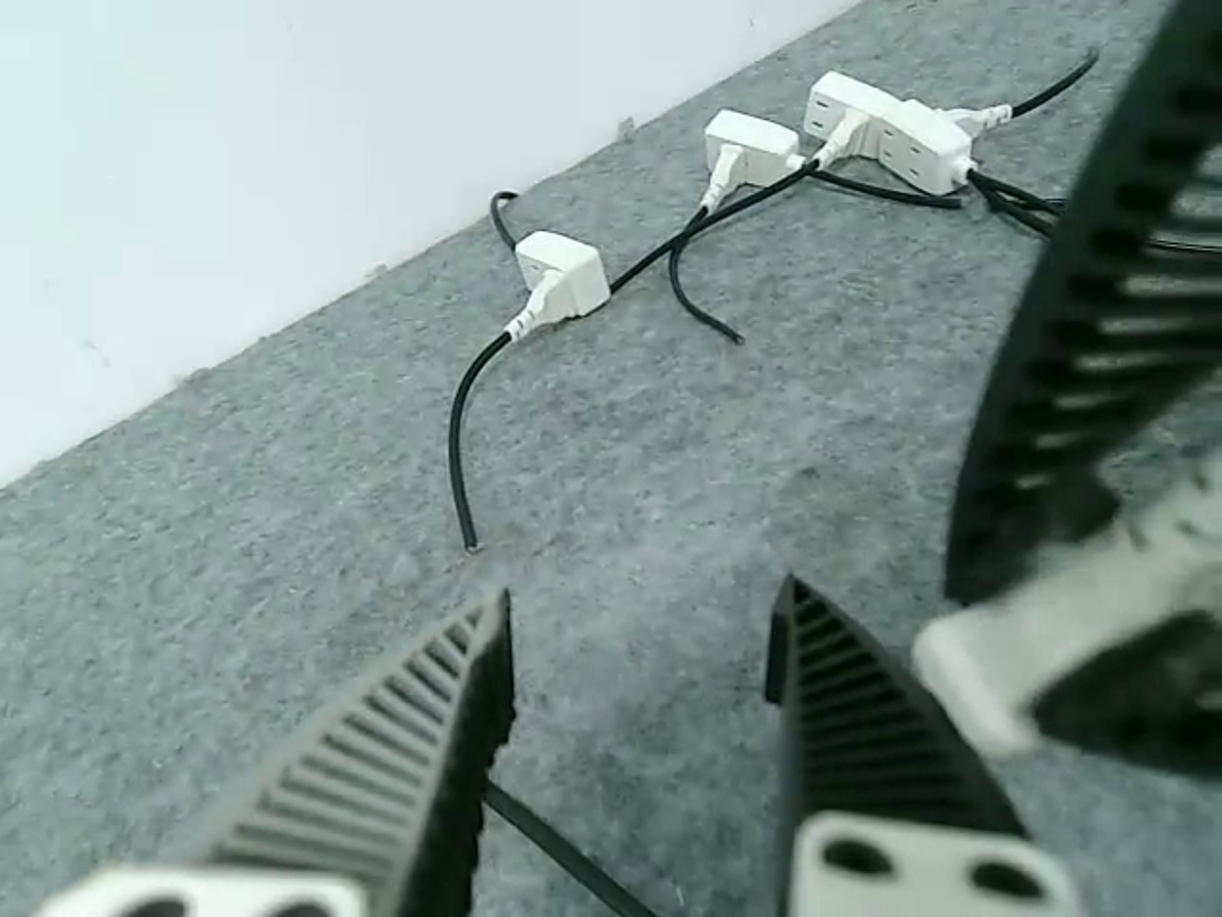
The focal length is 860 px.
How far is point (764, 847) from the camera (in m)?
0.223
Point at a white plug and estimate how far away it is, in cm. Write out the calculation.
Pixel: (562, 268)
Edge pixels: (531, 234), (562, 320)
Size in the image = √((562 − 531)² + (320 − 234)²) = 91 px
True size ≈ 4.6 cm
Distance = focal length × true size ÷ size in the image = 860 × 4.6 ÷ 91 = 43.5 cm
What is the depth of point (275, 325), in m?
0.474
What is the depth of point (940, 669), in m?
0.104
